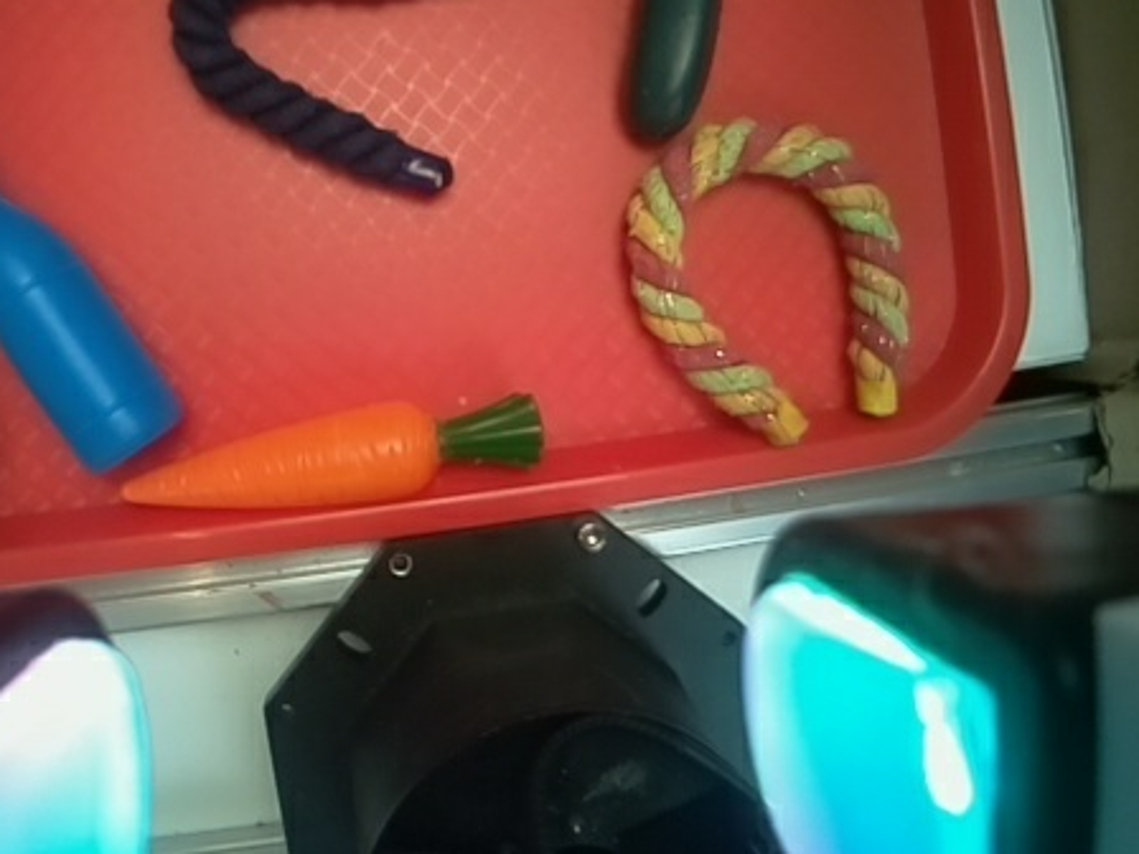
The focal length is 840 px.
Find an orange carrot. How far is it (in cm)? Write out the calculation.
Position in the image: (364, 456)
Endpoints: (123, 496), (539, 426)
Apparent span = sqrt((539 - 123)**2 + (496 - 426)**2) = 422 px
Physical span ~ 12.0 cm
Depth = focal length * physical span / apparent span = 840 * 12.0 / 422 = 23.9 cm
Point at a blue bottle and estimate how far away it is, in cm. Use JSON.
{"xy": [36, 296], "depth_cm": 22.1}
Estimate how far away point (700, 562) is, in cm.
26.3
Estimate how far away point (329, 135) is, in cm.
23.5
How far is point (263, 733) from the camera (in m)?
0.253
